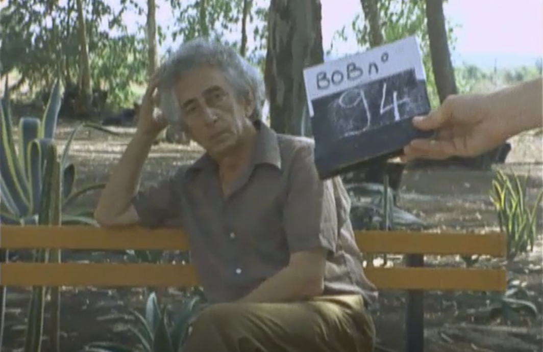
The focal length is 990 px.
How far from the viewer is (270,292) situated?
209 centimetres

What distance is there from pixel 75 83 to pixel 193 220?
0.78 m

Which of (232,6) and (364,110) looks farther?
(232,6)

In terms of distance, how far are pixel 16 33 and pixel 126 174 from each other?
732 millimetres

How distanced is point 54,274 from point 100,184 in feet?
1.11

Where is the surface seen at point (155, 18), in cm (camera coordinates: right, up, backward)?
(-33, 45, -281)

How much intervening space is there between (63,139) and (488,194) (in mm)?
1237

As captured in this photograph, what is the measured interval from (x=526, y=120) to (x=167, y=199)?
134cm

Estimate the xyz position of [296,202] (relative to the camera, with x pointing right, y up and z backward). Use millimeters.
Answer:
(53, -57, -2113)

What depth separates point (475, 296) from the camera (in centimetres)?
298

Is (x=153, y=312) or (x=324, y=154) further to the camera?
(x=153, y=312)

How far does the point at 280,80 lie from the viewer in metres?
2.85

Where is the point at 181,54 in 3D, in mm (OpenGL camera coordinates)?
(-202, 275, -2242)

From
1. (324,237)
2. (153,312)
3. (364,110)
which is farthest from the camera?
(153,312)

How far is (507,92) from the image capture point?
1171 millimetres

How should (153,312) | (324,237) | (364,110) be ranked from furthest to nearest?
(153,312) → (324,237) → (364,110)

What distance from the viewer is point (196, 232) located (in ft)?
7.45

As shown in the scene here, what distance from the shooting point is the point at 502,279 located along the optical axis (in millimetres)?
2564

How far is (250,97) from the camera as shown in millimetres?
2242

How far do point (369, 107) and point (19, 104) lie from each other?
1.57 m

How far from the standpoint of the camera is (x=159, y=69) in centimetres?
231

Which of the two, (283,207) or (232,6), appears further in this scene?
(232,6)

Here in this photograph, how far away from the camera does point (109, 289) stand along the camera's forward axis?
2.89 m
